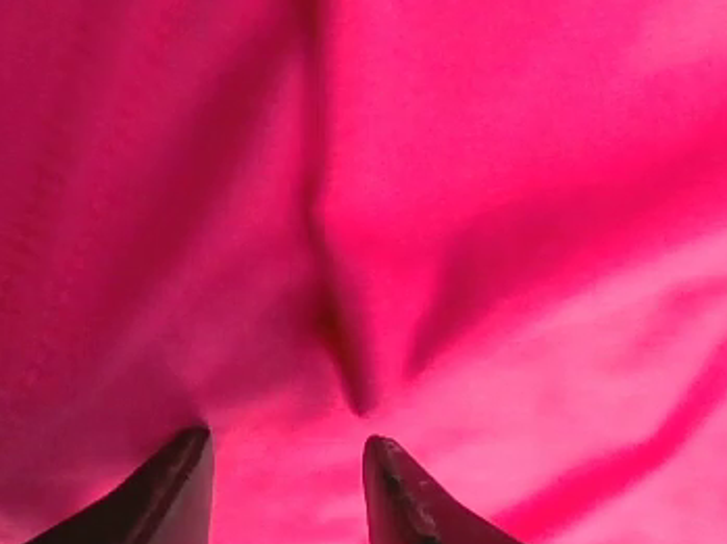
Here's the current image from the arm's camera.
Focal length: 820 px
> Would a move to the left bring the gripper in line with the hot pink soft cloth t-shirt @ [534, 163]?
no
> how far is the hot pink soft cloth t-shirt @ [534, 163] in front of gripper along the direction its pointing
Close to 1.1 inches.
